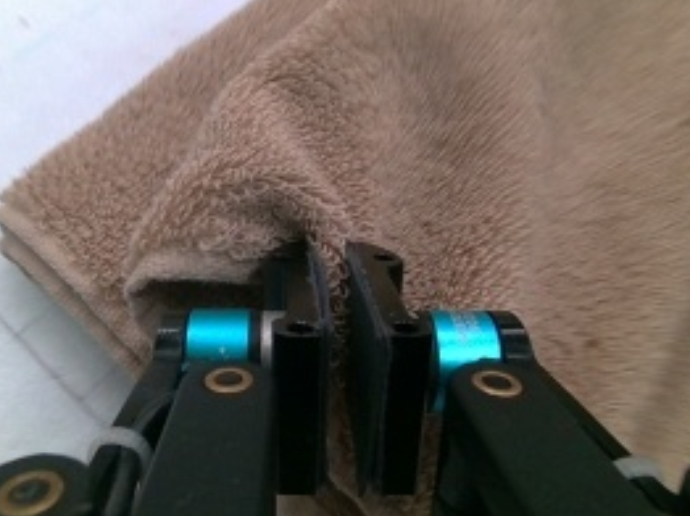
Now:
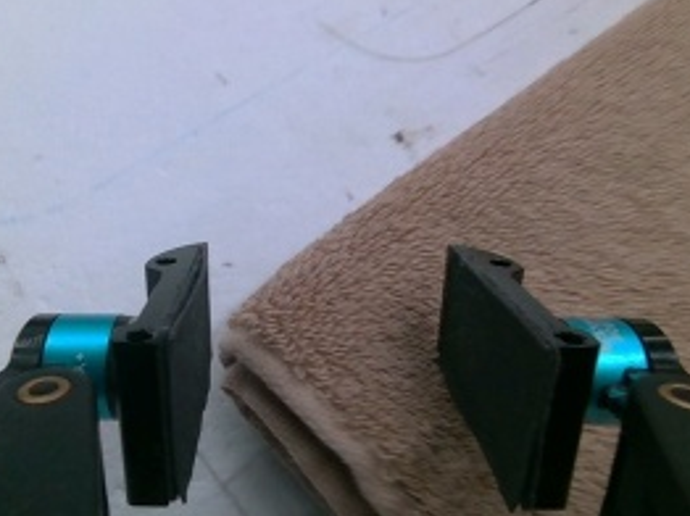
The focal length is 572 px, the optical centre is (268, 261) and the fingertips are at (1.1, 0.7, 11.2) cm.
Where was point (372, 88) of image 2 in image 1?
[159, 15]
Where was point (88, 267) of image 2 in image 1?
out of view
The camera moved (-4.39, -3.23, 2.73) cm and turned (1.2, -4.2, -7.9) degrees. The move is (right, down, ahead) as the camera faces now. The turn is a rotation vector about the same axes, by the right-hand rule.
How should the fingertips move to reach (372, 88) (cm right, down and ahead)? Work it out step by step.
Same point in image 1: (159, 15)
Lens distortion: small
Corrected for the turn = (159, 15) rotated by (-1.2, 4.2, 7.9) degrees = (236, 22)
Shift in x = 236 - 372 = -136 px
Pixels from centre = 236 - 268 = -32 px
Depth = (focal length * move right - pixels from centre * move ahead) / shift = (572 * (-4.39) - (-32) * 2.73) / (-136) = (-2511.08 - (-87.36)) / (-136) = -2423.72 / (-136) = 17.8 cm
Right of the camera = (x - centre x) * depth / focal length = (372 - 268) * 17.8 / 572 = 3.2 cm
Down from the camera = (y - centre y) * depth / focal length = (88 - 261) * 17.8 / 572 = -5.4 cm
From the fingertips = (right, down, depth) - fingertips = (3.2, -5.4, 17.8) - (1.1, 0.7, 11.2) = (2.1, -6.1, 6.6) cm
Between the fingers? no
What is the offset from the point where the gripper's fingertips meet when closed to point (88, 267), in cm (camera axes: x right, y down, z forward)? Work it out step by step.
Same point in image 1: out of view, so can't triangulate
Depth by eye ~ 13.9 cm
Right of the camera = (x - centre x) * depth / focal length = (88 - 268) * 13.9 / 572 = -4.4 cm
Down from the camera = (y - centre y) * depth / focal length = (267 - 261) * 13.9 / 572 = 0.1 cm
From the fingertips = (right, down, depth) - fingertips = (-4.4, 0.1, 13.9) - (1.1, 0.7, 11.2) = (-5.5, -0.6, 2.7) cm
Between the fingers? no
